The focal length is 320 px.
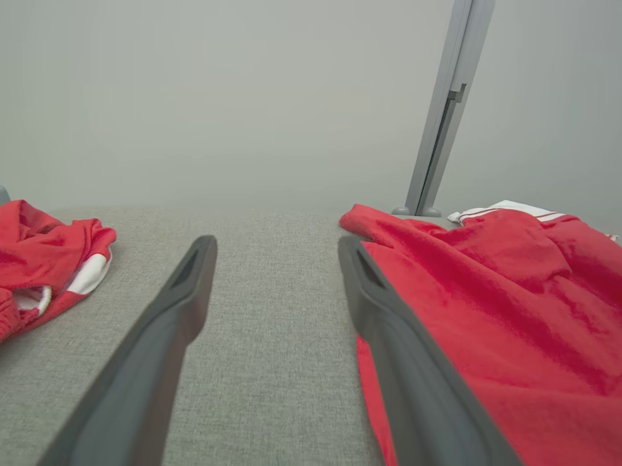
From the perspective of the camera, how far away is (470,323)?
0.814 ft

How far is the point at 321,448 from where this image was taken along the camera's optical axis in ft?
0.557

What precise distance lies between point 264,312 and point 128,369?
7.48 inches

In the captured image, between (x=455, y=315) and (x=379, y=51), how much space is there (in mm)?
499

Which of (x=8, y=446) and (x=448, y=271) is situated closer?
(x=8, y=446)

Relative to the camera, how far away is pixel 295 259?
310 millimetres

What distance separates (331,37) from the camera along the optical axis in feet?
1.811

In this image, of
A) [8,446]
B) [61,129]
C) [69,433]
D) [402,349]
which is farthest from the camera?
[61,129]

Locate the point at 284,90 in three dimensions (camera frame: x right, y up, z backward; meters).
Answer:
(-0.052, 0.271, -0.594)

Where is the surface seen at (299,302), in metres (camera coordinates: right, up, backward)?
(-0.010, -0.056, -0.259)

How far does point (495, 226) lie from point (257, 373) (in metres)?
0.249

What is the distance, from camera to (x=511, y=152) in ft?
2.193

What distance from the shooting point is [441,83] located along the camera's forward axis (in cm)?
59.8

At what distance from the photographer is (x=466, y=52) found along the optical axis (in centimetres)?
57.4

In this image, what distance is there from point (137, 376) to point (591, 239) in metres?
0.393

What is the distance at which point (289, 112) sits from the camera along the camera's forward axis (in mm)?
615

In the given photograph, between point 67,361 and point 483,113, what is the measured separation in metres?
0.729

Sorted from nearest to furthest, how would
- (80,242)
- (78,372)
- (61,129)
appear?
(78,372)
(80,242)
(61,129)

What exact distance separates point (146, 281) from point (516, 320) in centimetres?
29.4

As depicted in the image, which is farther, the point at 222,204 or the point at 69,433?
the point at 222,204

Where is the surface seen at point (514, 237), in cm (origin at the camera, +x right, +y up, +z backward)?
(18.2, -0.4, -29.6)

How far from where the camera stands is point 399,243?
0.312m

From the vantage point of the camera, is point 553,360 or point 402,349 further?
point 553,360
